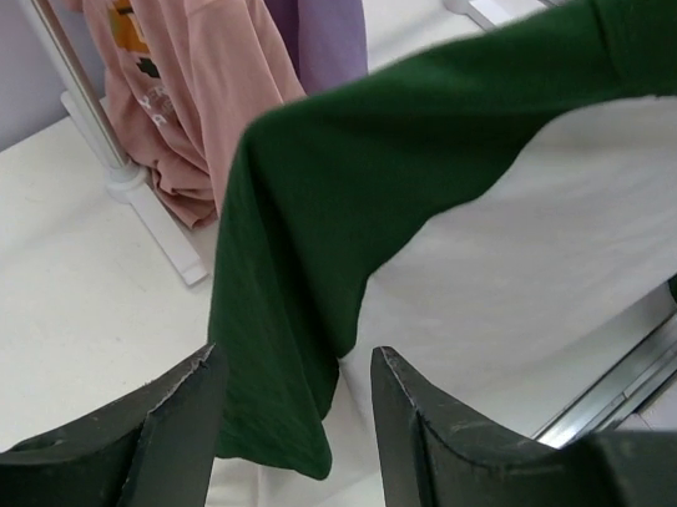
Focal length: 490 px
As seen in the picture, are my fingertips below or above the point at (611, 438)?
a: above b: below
a: above
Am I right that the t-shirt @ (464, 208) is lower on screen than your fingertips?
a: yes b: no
b: no
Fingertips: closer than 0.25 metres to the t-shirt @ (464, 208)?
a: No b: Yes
b: Yes
